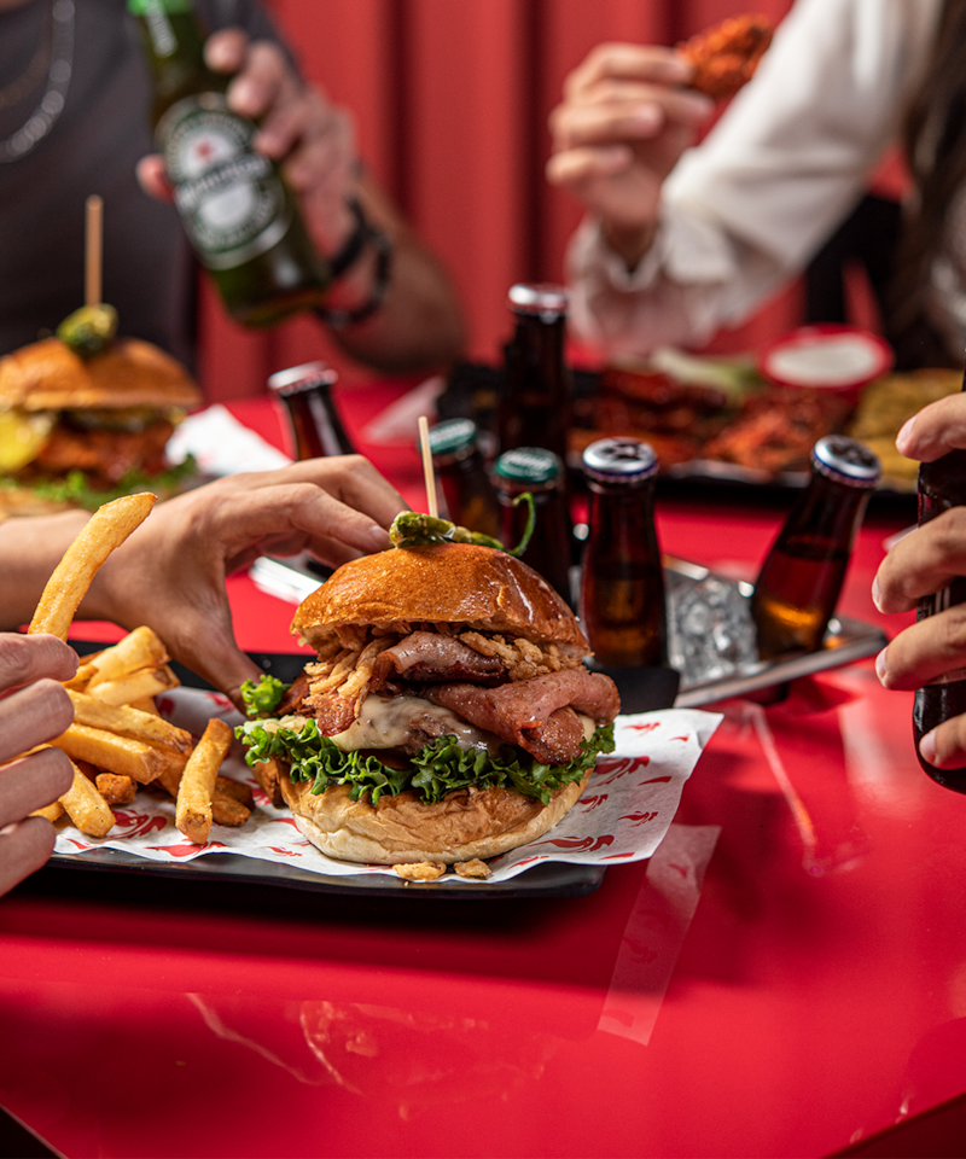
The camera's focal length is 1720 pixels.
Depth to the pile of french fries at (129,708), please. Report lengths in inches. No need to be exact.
The pile of french fries at (129,708) sits about 25 in away.

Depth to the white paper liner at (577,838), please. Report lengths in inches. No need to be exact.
The white paper liner at (577,838) sits about 24 in away.

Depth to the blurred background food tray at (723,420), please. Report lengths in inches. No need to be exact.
The blurred background food tray at (723,420) sits about 45 in away.

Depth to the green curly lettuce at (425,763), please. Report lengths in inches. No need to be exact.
The green curly lettuce at (425,763) sits about 23 in away.

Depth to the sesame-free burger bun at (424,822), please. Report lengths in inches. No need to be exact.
The sesame-free burger bun at (424,822) sits about 23 in away.

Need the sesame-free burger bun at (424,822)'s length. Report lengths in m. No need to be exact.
Roughly 0.10 m at its longest.

